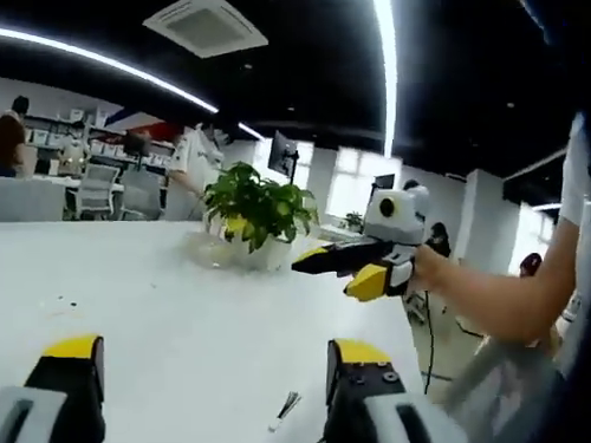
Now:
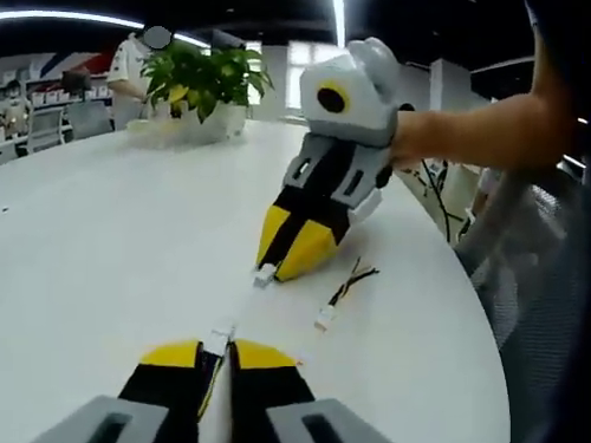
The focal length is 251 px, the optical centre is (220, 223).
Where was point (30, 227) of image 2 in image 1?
[102, 336]
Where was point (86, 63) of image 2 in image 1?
[150, 127]
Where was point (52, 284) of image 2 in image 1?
[133, 401]
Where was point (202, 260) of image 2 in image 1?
[239, 406]
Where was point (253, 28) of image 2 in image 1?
[309, 130]
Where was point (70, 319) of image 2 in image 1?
[151, 431]
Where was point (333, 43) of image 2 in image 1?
[380, 152]
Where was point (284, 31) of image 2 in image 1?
[337, 136]
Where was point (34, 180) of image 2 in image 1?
[95, 269]
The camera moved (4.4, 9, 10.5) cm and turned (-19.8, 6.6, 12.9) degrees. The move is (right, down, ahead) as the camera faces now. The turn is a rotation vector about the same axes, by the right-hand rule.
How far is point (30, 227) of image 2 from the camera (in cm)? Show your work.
In image 1: (102, 336)
Lens distortion: too large to triangulate
Depth ≈ 23.7 cm
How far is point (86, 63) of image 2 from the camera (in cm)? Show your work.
In image 1: (150, 127)
Lens distortion: too large to triangulate
Depth ≈ 406.7 cm
